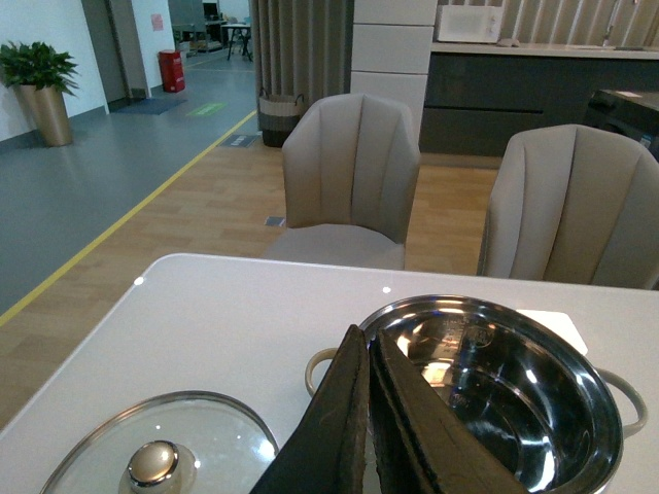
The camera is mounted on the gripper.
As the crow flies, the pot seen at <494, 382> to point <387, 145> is 0.981 metres.
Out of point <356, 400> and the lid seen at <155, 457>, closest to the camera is point <356, 400>.
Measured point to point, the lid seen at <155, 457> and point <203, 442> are 0.097 metres apart.
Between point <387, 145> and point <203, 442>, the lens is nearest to point <203, 442>.
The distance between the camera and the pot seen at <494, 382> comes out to 0.447 metres.
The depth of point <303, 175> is 1.402 metres.
